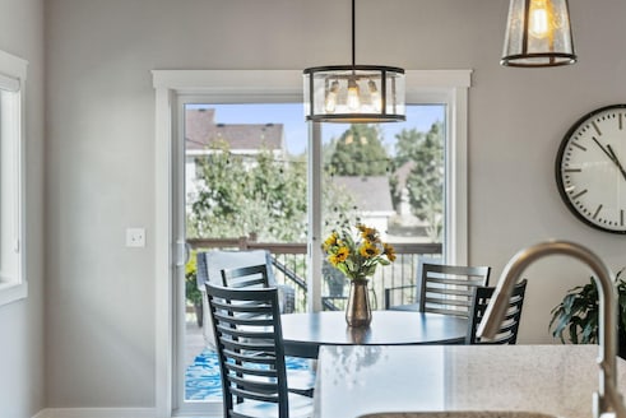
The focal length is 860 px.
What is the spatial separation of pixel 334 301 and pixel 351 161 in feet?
2.83

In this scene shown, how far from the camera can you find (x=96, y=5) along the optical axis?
5.16 metres

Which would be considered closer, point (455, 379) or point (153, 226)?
point (455, 379)

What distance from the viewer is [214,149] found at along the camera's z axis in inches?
208

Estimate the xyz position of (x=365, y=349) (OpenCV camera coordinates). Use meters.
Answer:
(0.16, 0.43, 2.60)

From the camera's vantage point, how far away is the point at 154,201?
516cm

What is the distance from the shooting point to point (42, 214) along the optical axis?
5136 millimetres

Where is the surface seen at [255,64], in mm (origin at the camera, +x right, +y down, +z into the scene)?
(-340, -859, 5123)

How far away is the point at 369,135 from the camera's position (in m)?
5.24

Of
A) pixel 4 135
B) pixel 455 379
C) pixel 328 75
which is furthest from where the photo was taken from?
pixel 4 135

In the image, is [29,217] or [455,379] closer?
[455,379]

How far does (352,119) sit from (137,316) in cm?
220

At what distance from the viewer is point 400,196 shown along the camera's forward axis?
5.25 m

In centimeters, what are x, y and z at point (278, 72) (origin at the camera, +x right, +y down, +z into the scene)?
(-20, -81, 510)

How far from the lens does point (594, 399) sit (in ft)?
4.69

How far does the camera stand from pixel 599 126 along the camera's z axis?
199 inches

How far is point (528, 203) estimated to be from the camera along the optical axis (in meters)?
5.12

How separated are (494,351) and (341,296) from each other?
2.74m

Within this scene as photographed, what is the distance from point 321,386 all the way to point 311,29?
335 cm

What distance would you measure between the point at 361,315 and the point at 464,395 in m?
2.08

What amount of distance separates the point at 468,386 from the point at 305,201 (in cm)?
327

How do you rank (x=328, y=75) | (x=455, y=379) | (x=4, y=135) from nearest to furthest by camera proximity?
(x=455, y=379), (x=328, y=75), (x=4, y=135)

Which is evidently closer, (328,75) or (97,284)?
(328,75)
